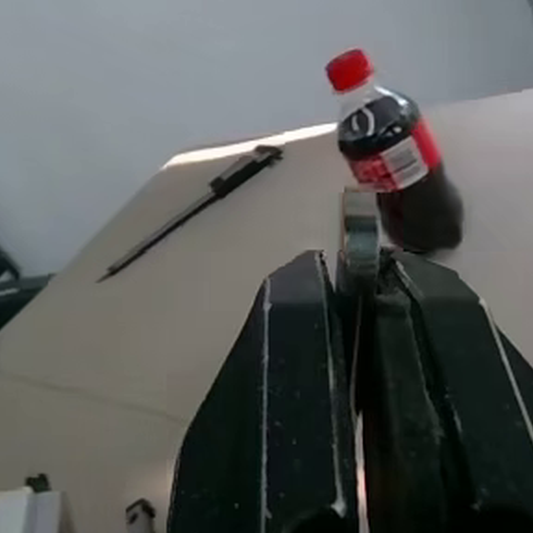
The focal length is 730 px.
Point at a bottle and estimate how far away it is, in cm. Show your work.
Pixel: (385, 139)
Endpoints: (341, 54), (439, 249)
Apparent size = √((439 − 341)² + (249 − 54)²) = 218 px
Physical size ≈ 14.2 cm
Depth = focal length × physical size / apparent size = 730 × 14.2 / 218 = 47.6 cm
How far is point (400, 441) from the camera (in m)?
0.06
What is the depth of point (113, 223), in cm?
86.6
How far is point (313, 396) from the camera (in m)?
0.06
